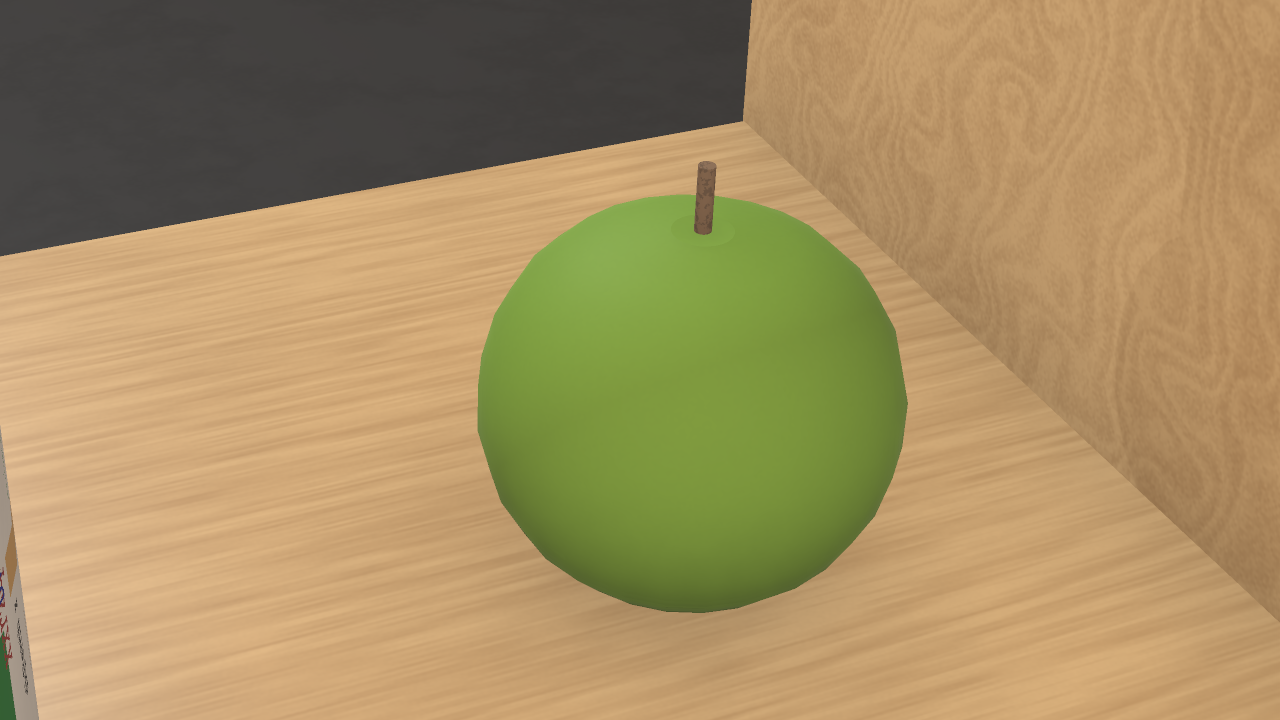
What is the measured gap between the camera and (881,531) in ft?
1.17

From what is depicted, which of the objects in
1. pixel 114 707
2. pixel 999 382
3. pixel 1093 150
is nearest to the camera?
pixel 114 707

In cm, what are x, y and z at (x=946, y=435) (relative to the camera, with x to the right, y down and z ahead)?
(5.1, 1.2, 37.9)

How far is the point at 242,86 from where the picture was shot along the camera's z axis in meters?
1.10

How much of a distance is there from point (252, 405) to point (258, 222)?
60 mm

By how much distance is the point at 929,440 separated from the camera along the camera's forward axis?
377 mm

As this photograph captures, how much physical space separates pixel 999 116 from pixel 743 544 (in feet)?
0.36

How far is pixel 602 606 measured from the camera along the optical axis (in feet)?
1.11

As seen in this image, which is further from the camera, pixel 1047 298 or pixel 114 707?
pixel 1047 298

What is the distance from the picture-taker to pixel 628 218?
32.2 cm

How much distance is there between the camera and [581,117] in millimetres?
1091

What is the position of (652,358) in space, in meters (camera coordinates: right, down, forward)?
(0.002, 0.000, 0.303)

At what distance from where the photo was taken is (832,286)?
0.32m

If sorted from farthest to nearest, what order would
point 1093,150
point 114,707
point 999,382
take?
1. point 999,382
2. point 1093,150
3. point 114,707

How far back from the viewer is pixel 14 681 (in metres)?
0.25

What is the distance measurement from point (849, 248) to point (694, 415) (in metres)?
0.13

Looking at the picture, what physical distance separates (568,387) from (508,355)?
0.01 metres

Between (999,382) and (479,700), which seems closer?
(479,700)

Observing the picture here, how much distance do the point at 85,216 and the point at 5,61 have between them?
0.532 ft

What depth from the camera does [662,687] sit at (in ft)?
1.06

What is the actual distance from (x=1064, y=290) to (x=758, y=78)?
0.349 ft

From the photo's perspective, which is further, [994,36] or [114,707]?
[994,36]

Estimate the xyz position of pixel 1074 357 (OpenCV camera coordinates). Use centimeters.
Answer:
(7.1, 0.0, 37.7)
